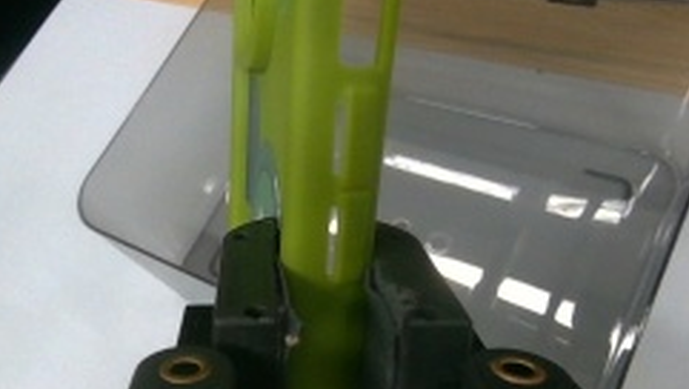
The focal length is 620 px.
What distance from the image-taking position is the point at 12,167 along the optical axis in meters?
0.44

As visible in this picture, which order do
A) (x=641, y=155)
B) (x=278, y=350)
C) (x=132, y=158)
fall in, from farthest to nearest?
(x=641, y=155) > (x=132, y=158) > (x=278, y=350)

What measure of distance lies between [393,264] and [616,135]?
279 millimetres

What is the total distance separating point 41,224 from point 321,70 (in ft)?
1.26

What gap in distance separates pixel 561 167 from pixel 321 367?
10.68 inches

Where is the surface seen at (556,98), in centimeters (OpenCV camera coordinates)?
(11.1, -5.0, 35.6)

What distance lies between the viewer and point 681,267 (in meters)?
0.30

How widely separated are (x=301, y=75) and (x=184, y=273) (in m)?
0.18

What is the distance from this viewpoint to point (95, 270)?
374 millimetres

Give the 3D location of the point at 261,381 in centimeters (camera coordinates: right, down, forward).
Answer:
(-1.0, 2.3, 7.5)

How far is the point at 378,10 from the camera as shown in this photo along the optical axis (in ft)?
0.27

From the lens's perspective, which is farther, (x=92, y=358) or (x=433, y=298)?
(x=92, y=358)

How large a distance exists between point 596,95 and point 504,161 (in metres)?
0.06

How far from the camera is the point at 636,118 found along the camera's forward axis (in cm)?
33.8

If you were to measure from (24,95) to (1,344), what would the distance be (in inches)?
8.44

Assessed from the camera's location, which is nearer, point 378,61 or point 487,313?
point 378,61

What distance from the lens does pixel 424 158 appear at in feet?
1.17

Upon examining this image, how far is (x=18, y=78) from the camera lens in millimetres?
491

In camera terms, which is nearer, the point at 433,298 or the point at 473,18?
the point at 433,298

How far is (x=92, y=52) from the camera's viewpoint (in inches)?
18.89

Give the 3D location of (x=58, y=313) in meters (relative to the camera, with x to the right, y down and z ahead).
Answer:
(-0.179, 0.074, 0.365)

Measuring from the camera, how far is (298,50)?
0.08 metres

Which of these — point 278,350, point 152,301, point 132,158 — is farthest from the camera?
point 152,301
